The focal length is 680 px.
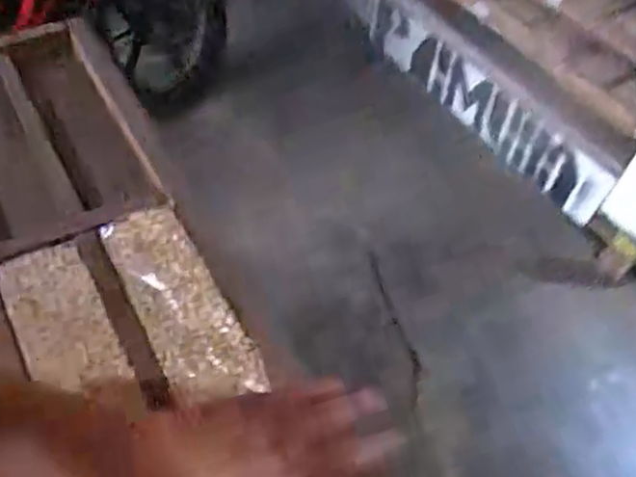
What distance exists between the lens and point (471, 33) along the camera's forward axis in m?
1.812

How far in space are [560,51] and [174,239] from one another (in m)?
1.279

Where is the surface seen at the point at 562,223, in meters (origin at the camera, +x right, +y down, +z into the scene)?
(0.637, -0.040, 1.789)

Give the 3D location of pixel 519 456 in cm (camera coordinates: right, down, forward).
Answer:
(49.5, 53.5, 168.3)

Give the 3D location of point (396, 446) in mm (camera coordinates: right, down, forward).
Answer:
(159, 422, 1387)

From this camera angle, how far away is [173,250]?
0.632m

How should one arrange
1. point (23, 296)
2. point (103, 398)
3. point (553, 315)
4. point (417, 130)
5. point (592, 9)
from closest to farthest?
point (103, 398), point (23, 296), point (592, 9), point (553, 315), point (417, 130)

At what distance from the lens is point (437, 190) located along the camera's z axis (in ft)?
6.623

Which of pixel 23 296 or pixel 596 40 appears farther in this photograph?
pixel 596 40

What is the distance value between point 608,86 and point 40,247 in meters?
1.321

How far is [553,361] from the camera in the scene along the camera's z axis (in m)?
1.847

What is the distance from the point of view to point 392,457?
1388mm

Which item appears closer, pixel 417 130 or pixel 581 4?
pixel 581 4

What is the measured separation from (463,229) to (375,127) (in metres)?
0.418

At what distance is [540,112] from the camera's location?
5.656 feet

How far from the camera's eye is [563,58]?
5.301 feet

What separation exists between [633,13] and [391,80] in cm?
72.6

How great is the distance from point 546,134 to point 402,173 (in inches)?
18.94

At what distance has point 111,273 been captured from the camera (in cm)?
61.0

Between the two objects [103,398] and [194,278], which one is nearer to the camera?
[103,398]

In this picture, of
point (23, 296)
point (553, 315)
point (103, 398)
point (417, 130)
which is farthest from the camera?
point (417, 130)

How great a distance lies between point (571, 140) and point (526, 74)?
0.203 metres

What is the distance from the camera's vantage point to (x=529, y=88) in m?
1.732
